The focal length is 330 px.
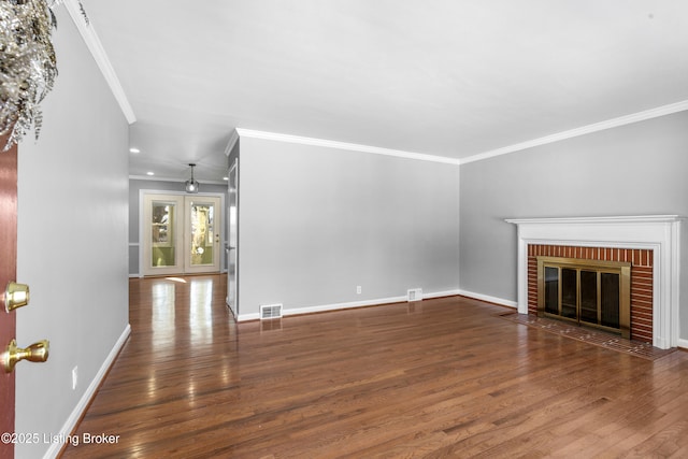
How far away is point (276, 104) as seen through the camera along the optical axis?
3.60 meters

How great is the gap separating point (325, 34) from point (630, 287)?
4278mm

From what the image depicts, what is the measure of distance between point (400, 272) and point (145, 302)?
437cm

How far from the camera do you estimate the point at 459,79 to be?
9.81 feet

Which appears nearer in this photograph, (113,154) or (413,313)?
(113,154)

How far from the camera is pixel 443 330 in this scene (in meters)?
4.14

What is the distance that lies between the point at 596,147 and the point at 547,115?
923 mm

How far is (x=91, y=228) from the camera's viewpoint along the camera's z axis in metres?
2.49

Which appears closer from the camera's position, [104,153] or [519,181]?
[104,153]

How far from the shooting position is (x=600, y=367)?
9.99 feet

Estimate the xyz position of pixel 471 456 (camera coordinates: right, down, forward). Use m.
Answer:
(0.71, 1.26, 1.85)

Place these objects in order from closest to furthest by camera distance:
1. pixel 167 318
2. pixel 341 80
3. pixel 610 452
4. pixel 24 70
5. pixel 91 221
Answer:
pixel 24 70, pixel 610 452, pixel 91 221, pixel 341 80, pixel 167 318

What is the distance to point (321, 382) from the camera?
8.98 ft

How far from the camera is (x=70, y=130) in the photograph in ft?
6.68

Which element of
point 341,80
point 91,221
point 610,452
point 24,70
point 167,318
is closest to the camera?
point 24,70

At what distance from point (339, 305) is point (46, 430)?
3.71 metres

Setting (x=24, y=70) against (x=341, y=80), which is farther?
(x=341, y=80)

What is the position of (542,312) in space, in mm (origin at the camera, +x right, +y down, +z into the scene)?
(2826, 1179, 4758)

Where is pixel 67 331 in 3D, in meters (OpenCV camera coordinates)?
(-1.65, 0.61, 2.00)

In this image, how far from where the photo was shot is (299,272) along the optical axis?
4848 millimetres

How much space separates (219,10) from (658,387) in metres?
4.23

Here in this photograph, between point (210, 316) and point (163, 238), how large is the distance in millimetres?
5076

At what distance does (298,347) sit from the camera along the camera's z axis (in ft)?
11.6
